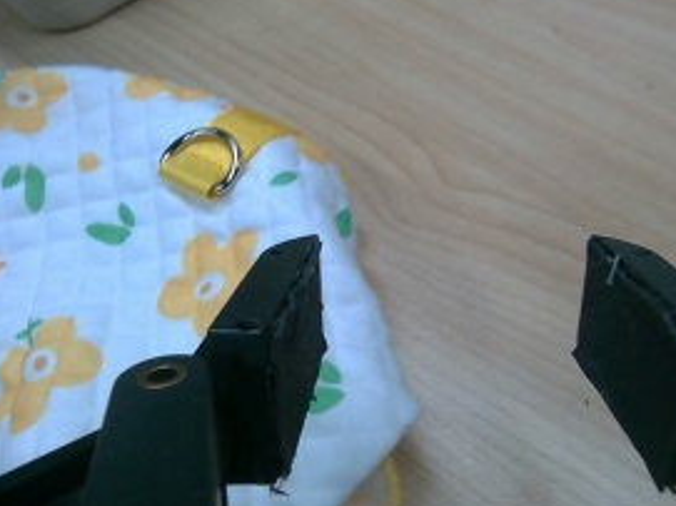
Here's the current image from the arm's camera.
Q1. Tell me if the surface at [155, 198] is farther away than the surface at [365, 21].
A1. no

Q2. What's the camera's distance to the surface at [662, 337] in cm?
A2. about 6.7 centimetres

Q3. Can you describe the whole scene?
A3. A quilted fabric item printed with flowers and green leaves rests on a light wood-grain surface, with a metal ring on a yellow strap near its edge. Two black gripper fingers reach in from the bottom and right. Part of a pale object is visible at the top left.

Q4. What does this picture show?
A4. A white quilted fabric item with a flower print lies on a wood-grain surface, seen between two black gripper fingers.

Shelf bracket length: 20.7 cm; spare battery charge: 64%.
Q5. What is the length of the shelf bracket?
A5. 20.7 cm

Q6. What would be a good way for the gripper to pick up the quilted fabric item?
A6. Pinch a fold or edge gently

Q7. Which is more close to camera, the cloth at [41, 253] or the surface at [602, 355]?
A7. the surface at [602, 355]

